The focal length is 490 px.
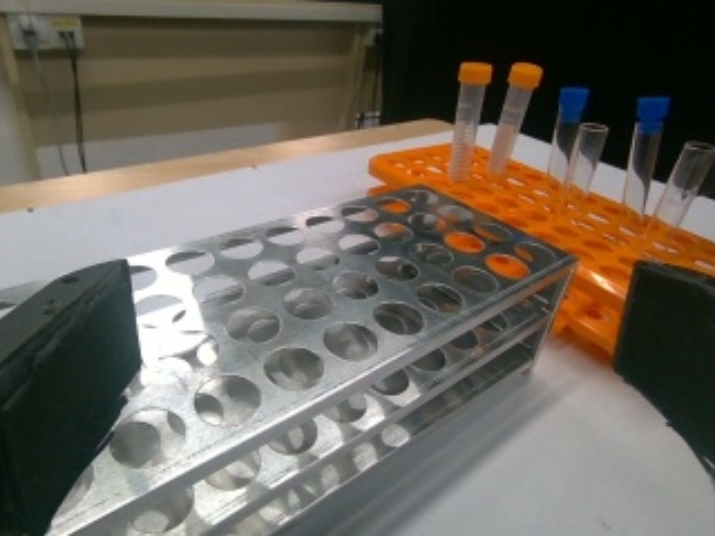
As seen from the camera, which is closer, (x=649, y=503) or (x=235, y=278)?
(x=235, y=278)

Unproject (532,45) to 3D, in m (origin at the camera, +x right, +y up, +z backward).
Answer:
(0.452, 0.576, -1.284)

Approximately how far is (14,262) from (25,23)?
126.7 cm

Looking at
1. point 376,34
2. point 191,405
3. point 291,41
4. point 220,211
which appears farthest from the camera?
point 376,34

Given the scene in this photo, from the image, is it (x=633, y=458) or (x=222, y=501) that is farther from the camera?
(x=633, y=458)

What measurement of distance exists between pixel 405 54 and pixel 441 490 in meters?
1.482

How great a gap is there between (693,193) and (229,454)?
0.307m

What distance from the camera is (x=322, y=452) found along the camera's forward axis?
0.536 feet

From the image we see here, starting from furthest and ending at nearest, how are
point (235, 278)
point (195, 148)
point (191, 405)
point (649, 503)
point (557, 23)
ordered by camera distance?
point (195, 148), point (557, 23), point (649, 503), point (235, 278), point (191, 405)

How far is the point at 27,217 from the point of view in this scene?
13.55 inches

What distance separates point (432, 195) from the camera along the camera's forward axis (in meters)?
0.281

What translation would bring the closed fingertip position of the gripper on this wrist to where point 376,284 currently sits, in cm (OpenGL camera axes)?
(0.5, -0.5, -8.1)

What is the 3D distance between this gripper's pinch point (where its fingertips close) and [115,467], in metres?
0.077

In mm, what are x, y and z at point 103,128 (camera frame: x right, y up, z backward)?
(-794, 438, -1460)

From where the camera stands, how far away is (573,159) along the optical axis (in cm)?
30.9

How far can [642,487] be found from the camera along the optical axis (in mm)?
220

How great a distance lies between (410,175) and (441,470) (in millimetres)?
224

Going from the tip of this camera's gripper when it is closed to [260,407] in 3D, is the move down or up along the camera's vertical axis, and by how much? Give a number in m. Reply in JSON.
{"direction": "down", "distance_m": 0.037}

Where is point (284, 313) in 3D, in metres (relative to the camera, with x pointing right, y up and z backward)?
(-0.026, -0.016, -0.170)

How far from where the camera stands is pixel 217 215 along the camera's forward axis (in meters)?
0.382

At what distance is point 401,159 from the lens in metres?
0.402

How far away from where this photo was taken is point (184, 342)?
151 mm

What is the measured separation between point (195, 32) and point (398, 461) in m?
1.599

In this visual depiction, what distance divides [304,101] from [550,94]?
92.3 centimetres

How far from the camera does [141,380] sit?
136mm

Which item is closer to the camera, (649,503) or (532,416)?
(649,503)

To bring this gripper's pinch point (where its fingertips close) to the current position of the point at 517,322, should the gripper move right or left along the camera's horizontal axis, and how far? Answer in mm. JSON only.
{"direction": "right", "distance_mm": 70}
